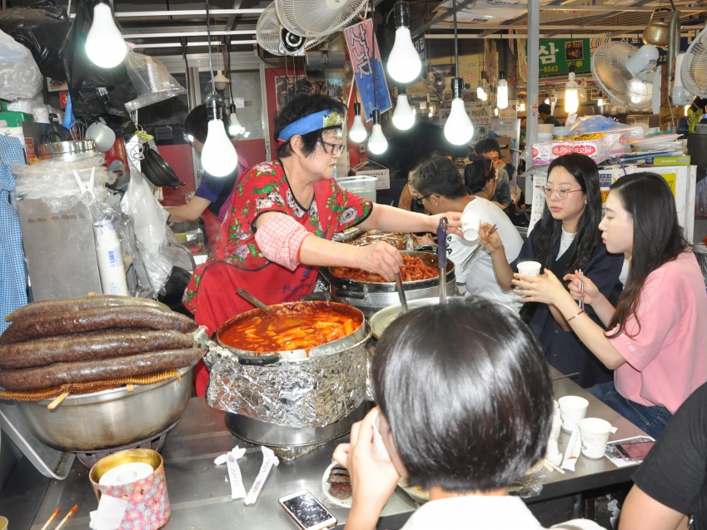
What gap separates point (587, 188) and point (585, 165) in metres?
0.12

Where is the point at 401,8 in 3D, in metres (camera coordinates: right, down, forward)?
(0.22, -1.17, 2.54)

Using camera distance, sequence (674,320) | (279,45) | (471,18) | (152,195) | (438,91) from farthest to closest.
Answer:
(438,91) > (471,18) > (279,45) > (152,195) > (674,320)

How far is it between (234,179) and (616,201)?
9.78ft

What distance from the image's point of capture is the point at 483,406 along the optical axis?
0.88m

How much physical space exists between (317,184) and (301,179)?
0.26m

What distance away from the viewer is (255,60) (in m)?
9.01

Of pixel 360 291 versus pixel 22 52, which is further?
pixel 22 52

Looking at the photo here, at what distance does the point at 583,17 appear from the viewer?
777 cm

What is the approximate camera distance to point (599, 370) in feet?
9.84

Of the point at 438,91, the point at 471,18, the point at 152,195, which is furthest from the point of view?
the point at 438,91

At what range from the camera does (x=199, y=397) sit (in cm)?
216

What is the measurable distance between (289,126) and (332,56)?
3744 mm

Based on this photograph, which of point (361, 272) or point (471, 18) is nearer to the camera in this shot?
point (361, 272)

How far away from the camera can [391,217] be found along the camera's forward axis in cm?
302

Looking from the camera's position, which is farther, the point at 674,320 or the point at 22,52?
the point at 22,52

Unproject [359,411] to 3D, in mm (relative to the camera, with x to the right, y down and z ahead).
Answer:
(19, 487, 1854)

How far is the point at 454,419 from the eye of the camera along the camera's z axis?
0.89 meters

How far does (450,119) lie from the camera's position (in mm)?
3221

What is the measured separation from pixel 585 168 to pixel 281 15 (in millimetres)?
1843

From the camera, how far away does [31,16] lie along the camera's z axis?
10.2 ft

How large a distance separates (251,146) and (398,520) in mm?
8529

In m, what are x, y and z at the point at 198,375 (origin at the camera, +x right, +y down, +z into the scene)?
(-0.70, 0.50, 2.52)
